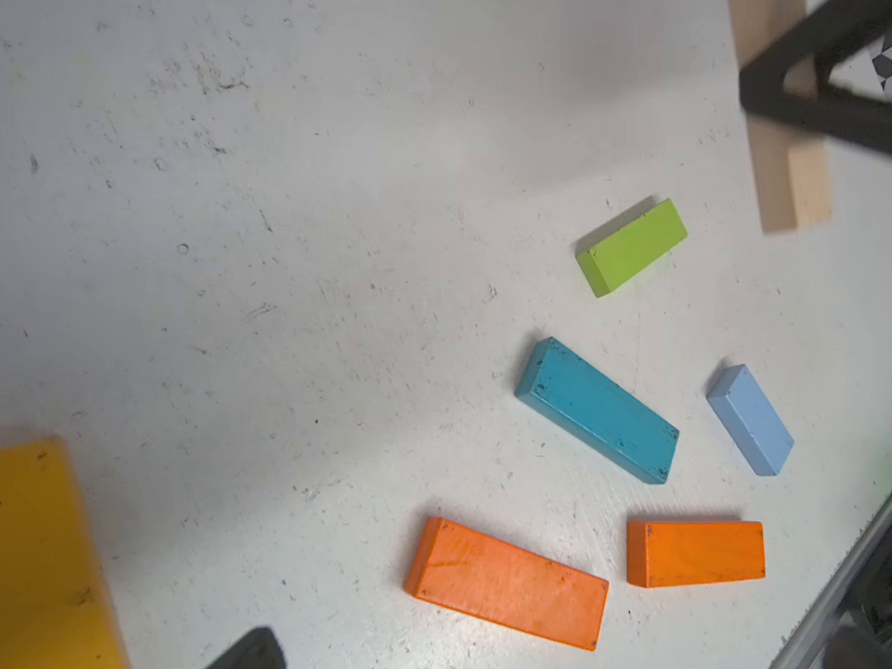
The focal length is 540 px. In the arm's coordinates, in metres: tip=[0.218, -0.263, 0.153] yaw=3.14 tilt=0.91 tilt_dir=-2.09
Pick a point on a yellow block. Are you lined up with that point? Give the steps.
Yellow block: at (3, 503)
Where the gripper would land if lowered straight down: (335, 565)
Gap right in the picture ≈ -0.096 m
Gap up in the picture ≈ 0.022 m
Picture right, in the arm's axes = (cos(yaw), sin(yaw)) = (cos(3.14), sin(3.14)) = (-1.000, 0.002)
Picture up, in the arm's axes = (-sin(yaw), cos(yaw)) = (-0.002, -1.000)
Move = gap right × picture right + gap up × picture up = -0.096 × (-1.000, 0.002) + 0.022 × (-0.002, -1.000) = (0.096, -0.022) m
Goal = tip + move = (0.218, -0.263) + (0.096, -0.022) = (0.314, -0.285) m
Length of the move = √(0.096² + (-0.022)²) = 0.098 m
Lined up (within 0.02 m)? 0.098 ≥ 0.02, so no
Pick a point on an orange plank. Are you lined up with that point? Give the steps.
Orange plank: at (474, 574)
Where the gripper would land if lowered straight down: (335, 565)
Gap right in the picture ≈ 0.052 m
Gap up in the picture ≈ -0.005 m
Picture right, in the arm's axes = (cos(yaw), sin(yaw)) = (cos(3.14), sin(3.14)) = (-1.000, 0.002)
Picture up, in the arm's axes = (-sin(yaw), cos(yaw)) = (-0.002, -1.000)
Move = gap right × picture right + gap up × picture up = 0.052 × (-1.000, 0.002) + (-0.005) × (-0.002, -1.000) = (-0.052, 0.005) m
Goal = tip + move = (0.218, -0.263) + (-0.052, 0.005) = (0.166, -0.258) m
Length of the move = √((-0.052)² + 0.005²) = 0.052 m
Lined up (within 0.02 m)? 0.052 ≥ 0.02, so no
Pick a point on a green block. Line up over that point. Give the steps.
Green block: at (614, 260)
Where the gripper would land if lowered straight down: (335, 565)
Gap right in the picture ≈ 0.130 m
Gap up in the picture ≈ 0.138 m
Picture right, in the arm's axes = (cos(yaw), sin(yaw)) = (cos(3.14), sin(3.14)) = (-1.000, 0.002)
Picture up, in the arm's axes = (-sin(yaw), cos(yaw)) = (-0.002, -1.000)
Move = gap right × picture right + gap up × picture up = 0.130 × (-1.000, 0.002) + 0.138 × (-0.002, -1.000) = (-0.130, -0.138) m
Goal = tip + move = (0.218, -0.263) + (-0.130, -0.138) = (0.088, -0.401) m
Length of the move = √((-0.130)² + (-0.138)²) = 0.190 m
Already lined up (within 0.02 m)? 0.190 ≥ 0.02, so no
